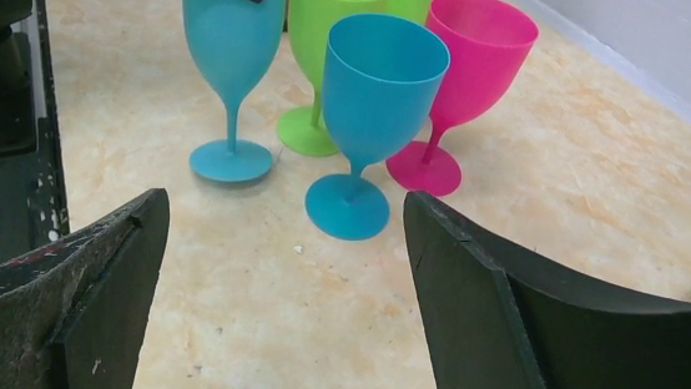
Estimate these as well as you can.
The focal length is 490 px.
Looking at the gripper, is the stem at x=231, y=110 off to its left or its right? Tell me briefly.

To bring the tool in line with the stem at x=231, y=110, nudge it left.

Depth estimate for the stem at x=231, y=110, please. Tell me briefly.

From where the picture was taken, the stem at x=231, y=110 is about 41.7cm away.

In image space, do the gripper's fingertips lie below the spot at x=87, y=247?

No.

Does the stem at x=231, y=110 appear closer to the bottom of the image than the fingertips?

No.

